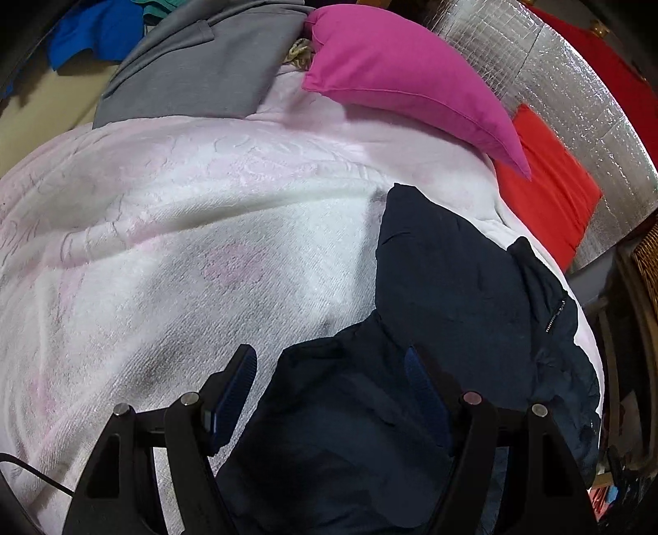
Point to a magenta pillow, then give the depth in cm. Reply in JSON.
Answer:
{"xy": [411, 78], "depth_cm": 20.2}

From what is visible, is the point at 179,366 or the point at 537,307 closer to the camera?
the point at 179,366

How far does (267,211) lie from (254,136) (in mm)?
134

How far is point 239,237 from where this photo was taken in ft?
0.551

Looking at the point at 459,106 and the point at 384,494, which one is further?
the point at 459,106

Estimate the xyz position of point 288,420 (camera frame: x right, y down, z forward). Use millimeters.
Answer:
(-21, 71, 114)

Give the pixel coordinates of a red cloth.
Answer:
(547, 189)

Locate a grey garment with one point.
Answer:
(197, 66)

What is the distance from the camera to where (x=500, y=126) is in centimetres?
24.5

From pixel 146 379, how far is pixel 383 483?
145 millimetres

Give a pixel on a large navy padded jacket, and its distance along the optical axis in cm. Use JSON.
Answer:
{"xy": [460, 288], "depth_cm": 16.0}

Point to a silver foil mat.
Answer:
[576, 103]

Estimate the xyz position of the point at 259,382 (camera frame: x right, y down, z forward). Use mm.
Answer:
(-39, 55, 128)

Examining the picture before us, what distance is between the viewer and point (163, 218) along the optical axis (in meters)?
0.148

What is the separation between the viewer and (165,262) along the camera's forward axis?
0.456 ft

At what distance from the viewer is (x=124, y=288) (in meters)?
0.121

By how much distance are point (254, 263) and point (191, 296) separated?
4.7 centimetres

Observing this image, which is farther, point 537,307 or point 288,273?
point 537,307

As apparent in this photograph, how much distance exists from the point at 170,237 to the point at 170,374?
3.63 inches

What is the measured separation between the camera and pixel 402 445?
122 mm

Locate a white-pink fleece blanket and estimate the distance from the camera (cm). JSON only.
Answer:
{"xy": [164, 246], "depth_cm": 14.3}

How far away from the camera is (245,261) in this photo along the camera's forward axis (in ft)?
0.528

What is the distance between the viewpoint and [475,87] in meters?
0.217
